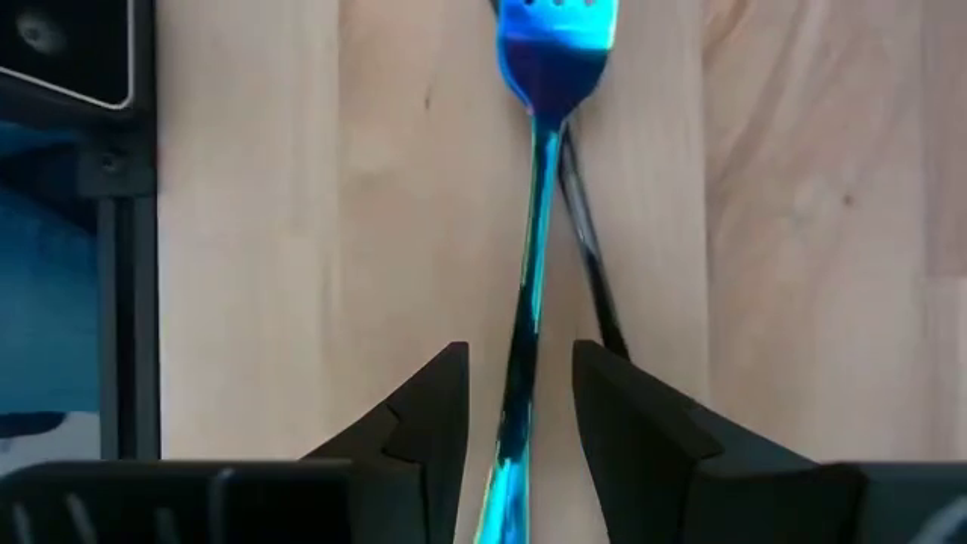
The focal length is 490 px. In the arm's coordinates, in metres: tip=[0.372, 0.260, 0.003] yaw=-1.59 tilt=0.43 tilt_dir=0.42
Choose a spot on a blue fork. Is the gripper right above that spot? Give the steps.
Blue fork: pixel (555, 32)
Where the gripper would land: (530, 355)
Error right in the image ≈ 0.007 m
Error up in the image ≈ 0.068 m
Image right, in the arm's axes = (cos(yaw), sin(yaw)) = (cos(-1.59), sin(-1.59)) = (-0.019, -1.000)
Image up, in the arm's axes = (-sin(yaw), cos(yaw)) = (1.000, -0.019)
Move = error right × image right + error up × image up = 0.007 × (-0.019, -1.000) + 0.068 × (1.000, -0.019) = (0.068, -0.008) m
New position = tip + move = (0.372, 0.260) + (0.068, -0.008) = (0.440, 0.252) m
Length of the move = √(0.068² + (-0.008)²) = 0.068 m
Lined up (within 0.02 m)? 0.068 ≥ 0.02, so no
